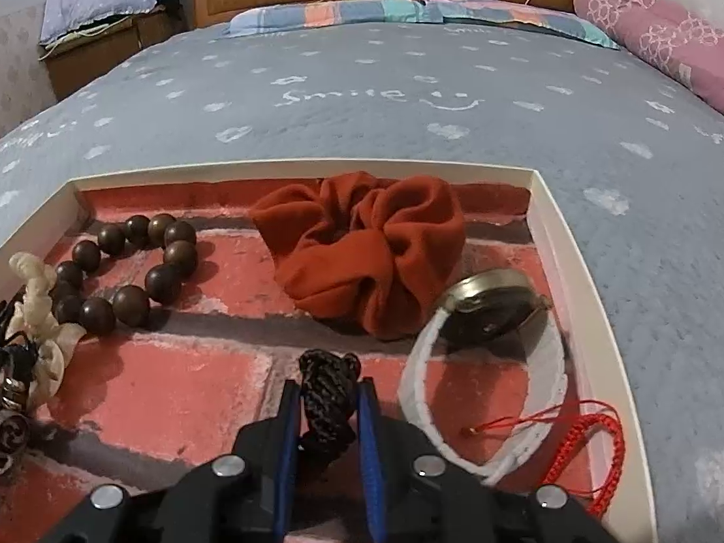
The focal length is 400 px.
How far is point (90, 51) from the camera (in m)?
1.299
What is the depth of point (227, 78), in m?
0.596
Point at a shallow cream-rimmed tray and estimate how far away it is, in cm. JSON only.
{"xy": [580, 311], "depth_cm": 14.0}
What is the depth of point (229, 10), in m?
1.346
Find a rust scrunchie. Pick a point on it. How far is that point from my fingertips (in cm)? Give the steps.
Where the fingertips would meet: pixel (330, 395), depth ≈ 12.9 cm
Rust scrunchie: pixel (363, 249), depth ≈ 15.5 cm
Forward = object depth - fingertip depth = 15.5 - 12.9 = 2.6 cm
Right of the fingertips ≈ 1.3 cm
Down from the fingertips ≈ -5.0 cm
Total distance = √(forward² + right² + down²) = √(2.6² + 1.3² + (-5.0)²) = 5.8 cm
